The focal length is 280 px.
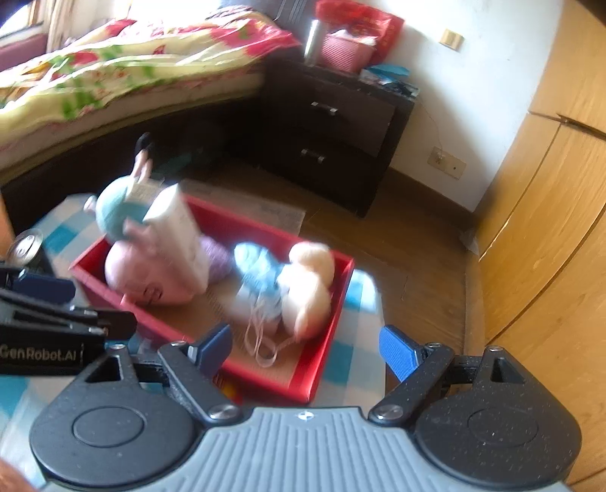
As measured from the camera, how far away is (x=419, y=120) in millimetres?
1068

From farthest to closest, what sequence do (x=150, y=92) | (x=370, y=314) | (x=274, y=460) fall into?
(x=150, y=92) → (x=370, y=314) → (x=274, y=460)

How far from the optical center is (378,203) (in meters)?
1.172

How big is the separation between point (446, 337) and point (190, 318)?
71.2 centimetres

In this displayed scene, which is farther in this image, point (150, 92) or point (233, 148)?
point (233, 148)

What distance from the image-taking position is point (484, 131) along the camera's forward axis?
950mm

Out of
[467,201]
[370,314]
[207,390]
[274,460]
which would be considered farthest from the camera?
[467,201]

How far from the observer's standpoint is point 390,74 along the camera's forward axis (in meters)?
0.888

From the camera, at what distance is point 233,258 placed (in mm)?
355

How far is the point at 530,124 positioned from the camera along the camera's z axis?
73.3cm

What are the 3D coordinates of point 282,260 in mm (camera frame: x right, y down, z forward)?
(-30, -3, 360)

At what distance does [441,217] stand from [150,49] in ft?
4.578

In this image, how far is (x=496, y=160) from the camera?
3.235ft

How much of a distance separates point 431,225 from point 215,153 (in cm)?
94.8

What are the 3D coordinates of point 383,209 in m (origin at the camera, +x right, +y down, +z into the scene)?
(0.327, -0.227, 1.148)

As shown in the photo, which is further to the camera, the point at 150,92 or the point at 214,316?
the point at 150,92

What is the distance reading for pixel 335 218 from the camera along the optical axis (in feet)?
3.310

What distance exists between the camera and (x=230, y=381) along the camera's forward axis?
225 mm

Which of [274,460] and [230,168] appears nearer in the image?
[274,460]

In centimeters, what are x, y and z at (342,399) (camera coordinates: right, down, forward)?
(4.0, 14.7, 27.8)

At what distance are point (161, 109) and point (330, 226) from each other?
0.660 meters

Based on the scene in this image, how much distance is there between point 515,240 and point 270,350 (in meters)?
0.748

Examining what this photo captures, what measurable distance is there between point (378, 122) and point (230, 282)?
736 millimetres
